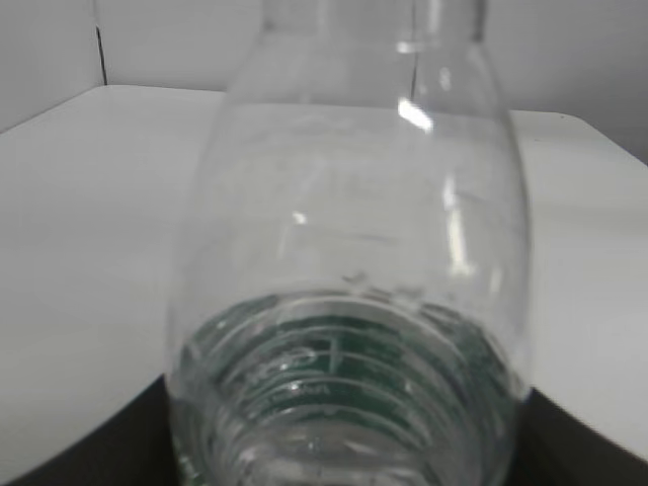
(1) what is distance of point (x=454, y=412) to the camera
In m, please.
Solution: 0.111 meters from the camera.
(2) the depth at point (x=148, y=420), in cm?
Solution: Maybe 8.2 centimeters.
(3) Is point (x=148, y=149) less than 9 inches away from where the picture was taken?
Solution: no
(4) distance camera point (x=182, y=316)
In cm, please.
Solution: 24.9 centimeters.
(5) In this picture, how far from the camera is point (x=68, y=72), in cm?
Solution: Close to 56.6 centimeters.
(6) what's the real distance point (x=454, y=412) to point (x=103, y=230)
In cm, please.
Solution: Around 27.2 centimeters, point to point.
